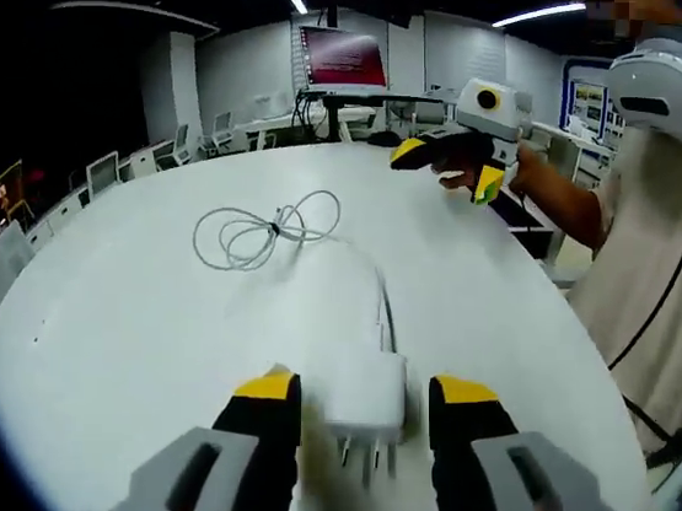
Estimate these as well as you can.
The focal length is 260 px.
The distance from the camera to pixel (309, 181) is 43 centimeters.
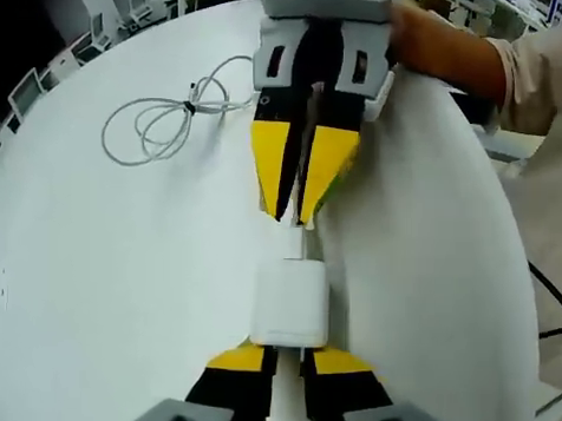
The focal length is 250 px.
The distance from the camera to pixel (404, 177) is 16 centimeters.
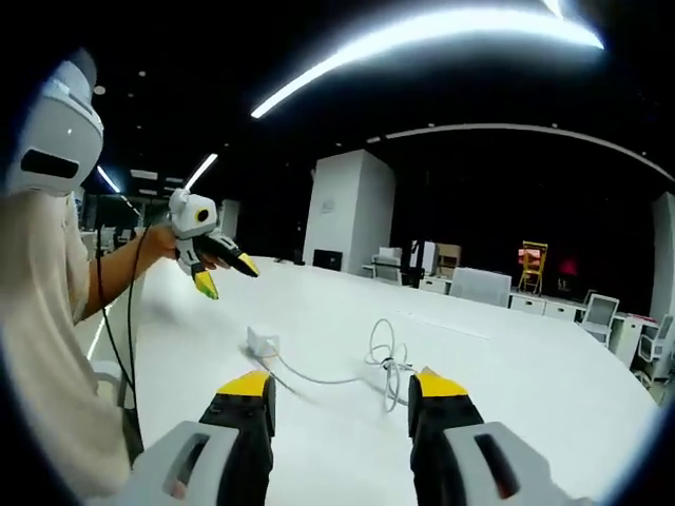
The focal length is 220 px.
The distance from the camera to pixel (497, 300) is 124 centimeters.
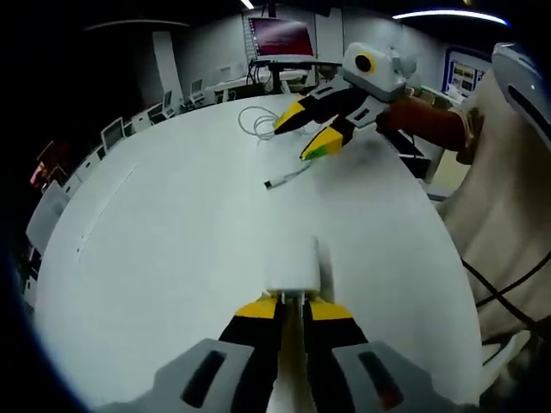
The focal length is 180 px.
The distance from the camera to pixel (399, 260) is 14 centimeters.
